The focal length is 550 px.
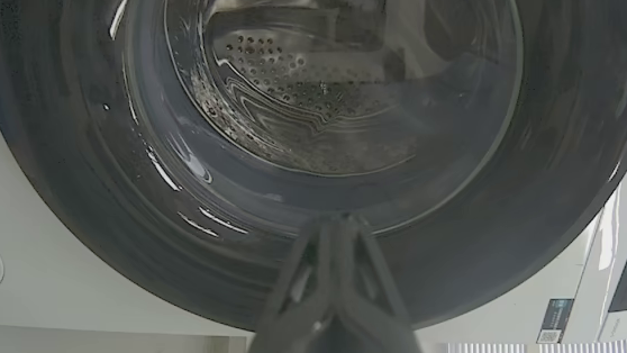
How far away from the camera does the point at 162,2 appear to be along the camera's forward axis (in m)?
0.457

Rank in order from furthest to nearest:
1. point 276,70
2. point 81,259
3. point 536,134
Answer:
point 81,259 → point 276,70 → point 536,134

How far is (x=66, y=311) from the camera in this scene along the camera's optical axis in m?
0.618

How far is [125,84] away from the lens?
452mm

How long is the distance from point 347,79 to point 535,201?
190 mm

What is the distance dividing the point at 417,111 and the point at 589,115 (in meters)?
0.141

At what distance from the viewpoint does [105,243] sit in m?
0.491

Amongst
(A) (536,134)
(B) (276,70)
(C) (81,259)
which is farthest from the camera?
(C) (81,259)

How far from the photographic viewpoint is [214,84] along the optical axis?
50.4 cm

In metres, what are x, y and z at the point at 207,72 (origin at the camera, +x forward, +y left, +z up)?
(0.499, 0.095, 0.092)

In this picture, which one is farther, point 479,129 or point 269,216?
point 269,216

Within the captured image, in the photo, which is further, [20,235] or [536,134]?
[20,235]

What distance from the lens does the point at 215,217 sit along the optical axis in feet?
1.655

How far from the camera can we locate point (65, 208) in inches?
18.69

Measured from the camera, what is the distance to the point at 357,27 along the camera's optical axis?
0.463 m

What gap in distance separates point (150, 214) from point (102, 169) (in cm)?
5.5

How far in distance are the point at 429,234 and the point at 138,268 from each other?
0.865 feet

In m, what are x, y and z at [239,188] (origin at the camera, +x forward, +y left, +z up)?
(0.531, 0.071, -0.012)

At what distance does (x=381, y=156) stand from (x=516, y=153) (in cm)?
12.5

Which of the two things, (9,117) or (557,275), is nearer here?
(9,117)

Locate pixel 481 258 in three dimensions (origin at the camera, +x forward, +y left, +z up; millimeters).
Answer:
(471, -145, -71)

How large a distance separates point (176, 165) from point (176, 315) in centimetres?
19.4

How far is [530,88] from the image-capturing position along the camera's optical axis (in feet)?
1.361
